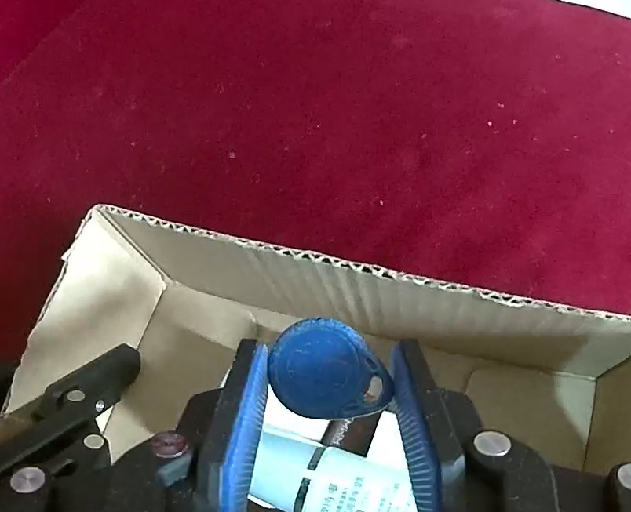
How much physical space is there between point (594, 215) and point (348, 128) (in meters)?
0.135

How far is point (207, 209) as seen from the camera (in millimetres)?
247

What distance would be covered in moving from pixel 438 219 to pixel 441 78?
9.2 centimetres

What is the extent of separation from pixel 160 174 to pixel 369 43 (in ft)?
0.494

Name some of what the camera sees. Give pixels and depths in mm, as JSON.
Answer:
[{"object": "blue key fob", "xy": [328, 368], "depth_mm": 117}, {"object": "red sofa", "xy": [418, 125], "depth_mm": 242}]

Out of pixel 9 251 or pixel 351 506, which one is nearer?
pixel 351 506

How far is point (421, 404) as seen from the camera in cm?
9.2

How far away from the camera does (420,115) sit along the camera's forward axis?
0.244 metres

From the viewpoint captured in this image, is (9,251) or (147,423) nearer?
(147,423)

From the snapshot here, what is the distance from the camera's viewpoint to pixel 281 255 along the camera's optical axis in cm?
15.4

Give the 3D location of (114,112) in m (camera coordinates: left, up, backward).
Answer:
(0.140, 0.097, -0.302)

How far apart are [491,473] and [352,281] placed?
88mm

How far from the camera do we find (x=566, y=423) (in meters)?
0.164

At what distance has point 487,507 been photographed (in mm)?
70

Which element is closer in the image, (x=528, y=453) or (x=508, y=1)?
(x=528, y=453)

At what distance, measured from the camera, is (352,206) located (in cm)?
22.9

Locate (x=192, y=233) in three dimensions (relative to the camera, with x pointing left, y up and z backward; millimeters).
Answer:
(43, 8, -165)

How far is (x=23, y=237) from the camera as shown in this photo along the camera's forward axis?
26.8cm
